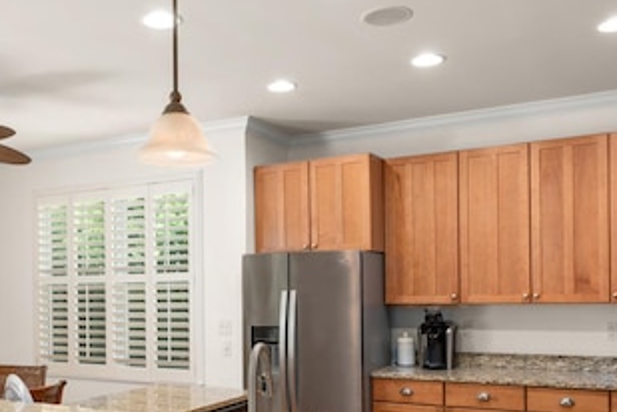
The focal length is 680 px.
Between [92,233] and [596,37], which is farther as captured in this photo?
[92,233]

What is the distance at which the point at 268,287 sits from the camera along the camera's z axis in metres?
4.60

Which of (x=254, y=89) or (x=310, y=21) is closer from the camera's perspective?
(x=310, y=21)

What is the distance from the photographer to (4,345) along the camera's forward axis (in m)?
5.85

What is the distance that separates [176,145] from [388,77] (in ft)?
7.40

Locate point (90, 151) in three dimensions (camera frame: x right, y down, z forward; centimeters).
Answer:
(-182, -45, 561)

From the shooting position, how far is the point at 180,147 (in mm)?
2092

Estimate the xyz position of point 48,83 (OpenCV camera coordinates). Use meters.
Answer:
(-1.54, -0.72, 4.01)

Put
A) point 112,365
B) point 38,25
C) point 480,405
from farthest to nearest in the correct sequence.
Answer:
point 112,365
point 480,405
point 38,25

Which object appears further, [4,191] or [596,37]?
[4,191]

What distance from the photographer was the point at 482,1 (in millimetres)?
3137

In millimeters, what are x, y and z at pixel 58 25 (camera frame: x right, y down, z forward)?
(-1165, -834, 3183)

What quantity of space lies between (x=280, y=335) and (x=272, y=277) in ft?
1.31

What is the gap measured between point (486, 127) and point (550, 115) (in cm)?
41

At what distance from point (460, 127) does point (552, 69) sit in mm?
1010

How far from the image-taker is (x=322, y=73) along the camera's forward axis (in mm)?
3995

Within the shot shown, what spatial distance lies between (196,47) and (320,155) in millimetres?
2089

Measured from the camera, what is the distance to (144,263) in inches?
209

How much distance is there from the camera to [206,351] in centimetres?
497

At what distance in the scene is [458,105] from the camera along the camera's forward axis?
4738 millimetres

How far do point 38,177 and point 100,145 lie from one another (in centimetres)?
76

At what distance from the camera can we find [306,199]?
4833mm

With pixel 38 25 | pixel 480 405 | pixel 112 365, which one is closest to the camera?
pixel 38 25
